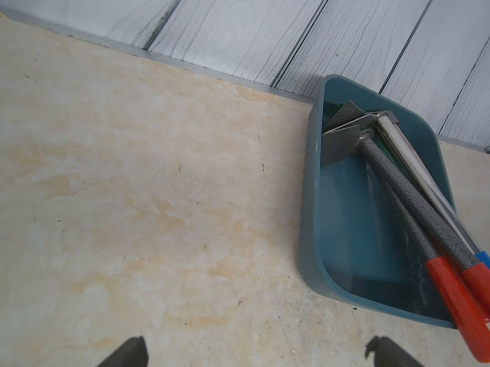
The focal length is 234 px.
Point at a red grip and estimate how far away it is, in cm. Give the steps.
Pixel: (464, 308)
Opposite edges: (452, 317), (475, 305)
Size in the image = √((475 - 452)² + (317 - 305)²) = 26 px
Actual size ≈ 2.8 cm
Distance = focal length × actual size / size in the image = 234 × 2.8 / 26 = 25.2 cm
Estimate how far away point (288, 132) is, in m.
0.404
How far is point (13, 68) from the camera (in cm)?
28.6
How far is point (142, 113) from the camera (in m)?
0.323
